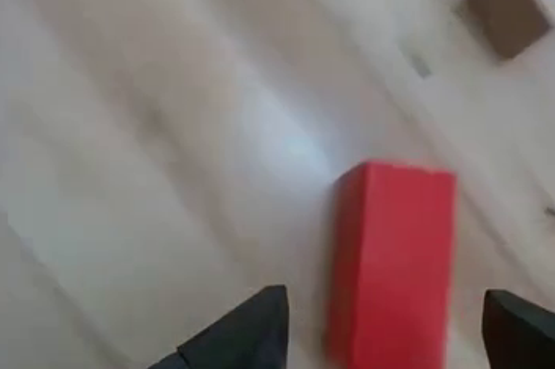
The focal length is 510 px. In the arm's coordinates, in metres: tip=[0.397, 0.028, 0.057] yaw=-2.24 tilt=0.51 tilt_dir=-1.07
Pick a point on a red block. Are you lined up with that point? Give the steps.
Red block: pixel (392, 289)
Going straight down, the gripper lands at: (358, 301)
Offset right in the picture ≈ 0.010 m
Offset up in the picture ≈ 0.002 m
Picture right, in the arm's axes = (cos(yaw), sin(yaw)) = (cos(-2.24), sin(-2.24)) = (-0.620, -0.784)
Picture up, in the arm's axes = (-sin(yaw), cos(yaw)) = (0.784, -0.620)
Move = offset right * picture right + offset up * picture up = 0.010 * (-0.620, -0.784) + 0.002 * (0.784, -0.620) = (-0.005, -0.009) m
Target = tip + move = (0.397, 0.028) + (-0.005, -0.009) = (0.392, 0.019) m
Length of the move = sqrt((-0.005)^2 + (-0.009)^2) = 0.010 m
Lined up (within 0.02 m)? 0.010 < 0.02, so yes
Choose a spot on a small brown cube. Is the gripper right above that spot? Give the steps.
Small brown cube: pixel (508, 7)
Going straight down, the gripper lands at: (358, 301)
Offset right in the picture ≈ 0.055 m
Offset up in the picture ≈ 0.097 m
Picture right, in the arm's axes = (cos(yaw), sin(yaw)) = (cos(-2.24), sin(-2.24)) = (-0.620, -0.784)
Picture up, in the arm's axes = (-sin(yaw), cos(yaw)) = (0.784, -0.620)
Move = offset right * picture right + offset up * picture up = 0.055 * (-0.620, -0.784) + 0.097 * (0.784, -0.620) = (0.042, -0.103) m
Target = tip + move = (0.397, 0.028) + (0.042, -0.103) = (0.439, -0.075) m
Length of the move = sqrt(0.042^2 + (-0.103)^2) = 0.111 m
Lined up (within 0.02 m)? 0.111 >= 0.02, so no
